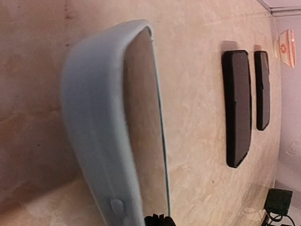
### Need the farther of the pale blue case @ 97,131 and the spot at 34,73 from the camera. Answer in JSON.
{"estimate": "spot at 34,73"}

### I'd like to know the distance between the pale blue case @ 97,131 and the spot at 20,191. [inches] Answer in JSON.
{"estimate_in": 2.5}

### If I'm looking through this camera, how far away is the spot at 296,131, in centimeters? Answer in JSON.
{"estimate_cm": 68.9}

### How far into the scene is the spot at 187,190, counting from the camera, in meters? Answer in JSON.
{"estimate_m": 0.194}

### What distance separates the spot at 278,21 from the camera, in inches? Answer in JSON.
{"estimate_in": 25.2}

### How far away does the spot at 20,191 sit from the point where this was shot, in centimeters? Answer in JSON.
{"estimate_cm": 8.3}

